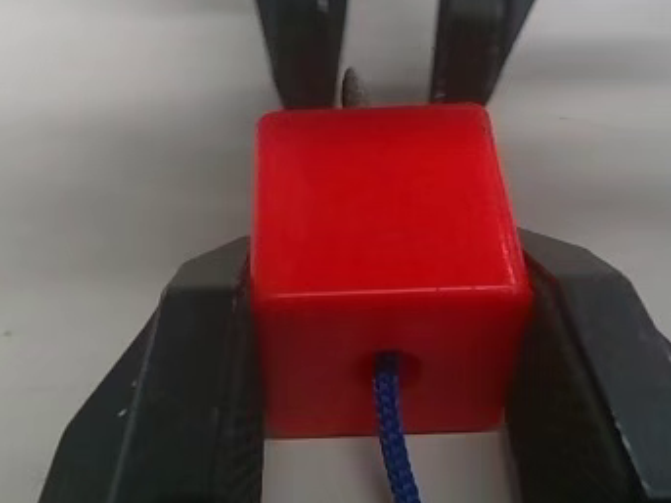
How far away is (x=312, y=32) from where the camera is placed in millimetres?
104

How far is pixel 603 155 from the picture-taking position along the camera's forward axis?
0.127 metres

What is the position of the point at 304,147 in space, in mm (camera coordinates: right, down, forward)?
(-4, -12, 89)

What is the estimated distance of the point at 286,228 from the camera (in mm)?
83

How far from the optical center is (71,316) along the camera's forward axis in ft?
0.362

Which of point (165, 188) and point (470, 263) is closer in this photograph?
point (470, 263)

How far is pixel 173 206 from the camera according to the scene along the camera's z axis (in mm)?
123

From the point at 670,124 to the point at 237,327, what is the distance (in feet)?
0.303

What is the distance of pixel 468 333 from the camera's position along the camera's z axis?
0.081 metres

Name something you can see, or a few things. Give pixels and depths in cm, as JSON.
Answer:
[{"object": "red block", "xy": [384, 263], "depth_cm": 7.9}]

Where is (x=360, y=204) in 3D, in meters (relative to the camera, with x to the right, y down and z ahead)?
(0.003, -0.005, 0.084)

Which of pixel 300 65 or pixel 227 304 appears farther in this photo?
pixel 300 65

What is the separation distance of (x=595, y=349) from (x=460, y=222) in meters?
0.020

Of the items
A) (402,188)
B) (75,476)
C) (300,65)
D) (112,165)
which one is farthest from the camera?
(112,165)

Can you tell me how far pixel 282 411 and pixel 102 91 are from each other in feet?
0.266

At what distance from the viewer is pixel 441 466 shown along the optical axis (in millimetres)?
94

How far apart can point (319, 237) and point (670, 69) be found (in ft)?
0.304

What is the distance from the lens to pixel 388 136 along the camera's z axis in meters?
0.090
